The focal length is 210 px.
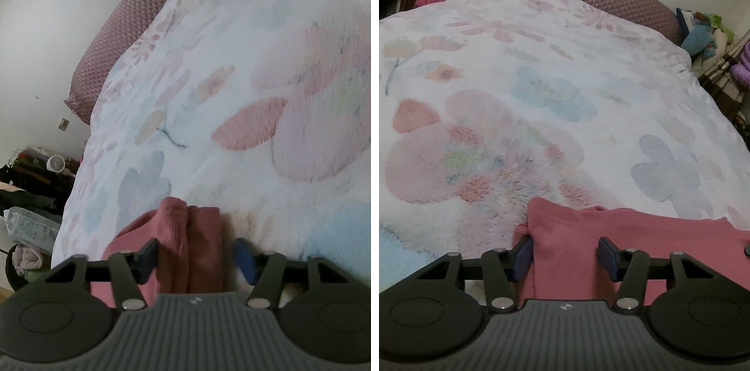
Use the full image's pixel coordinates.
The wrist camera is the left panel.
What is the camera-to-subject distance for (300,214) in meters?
0.117

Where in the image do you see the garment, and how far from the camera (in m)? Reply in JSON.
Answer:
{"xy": [191, 243], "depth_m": 0.130}

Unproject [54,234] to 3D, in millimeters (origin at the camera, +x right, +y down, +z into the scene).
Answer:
(-1334, 478, 1846)

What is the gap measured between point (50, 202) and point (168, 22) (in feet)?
6.640

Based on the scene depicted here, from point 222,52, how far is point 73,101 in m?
2.086

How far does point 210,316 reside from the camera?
5.4cm

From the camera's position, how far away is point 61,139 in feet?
7.853

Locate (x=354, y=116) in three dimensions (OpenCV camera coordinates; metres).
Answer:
(0.110, -0.047, 0.103)

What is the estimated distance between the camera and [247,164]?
17.0cm

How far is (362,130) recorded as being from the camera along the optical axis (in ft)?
0.317

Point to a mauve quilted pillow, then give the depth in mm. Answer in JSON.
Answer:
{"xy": [108, 57], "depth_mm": 1530}

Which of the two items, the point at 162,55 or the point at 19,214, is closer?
the point at 162,55

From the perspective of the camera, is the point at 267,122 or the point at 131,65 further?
the point at 131,65

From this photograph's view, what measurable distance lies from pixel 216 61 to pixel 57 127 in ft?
8.613

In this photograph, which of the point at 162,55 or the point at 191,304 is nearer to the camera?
the point at 191,304

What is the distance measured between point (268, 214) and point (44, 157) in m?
2.889

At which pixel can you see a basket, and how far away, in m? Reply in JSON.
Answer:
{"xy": [22, 265], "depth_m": 1.567}

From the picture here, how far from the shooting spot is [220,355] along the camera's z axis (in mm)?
40

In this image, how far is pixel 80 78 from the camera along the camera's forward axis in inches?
67.23

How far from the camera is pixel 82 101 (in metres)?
1.832
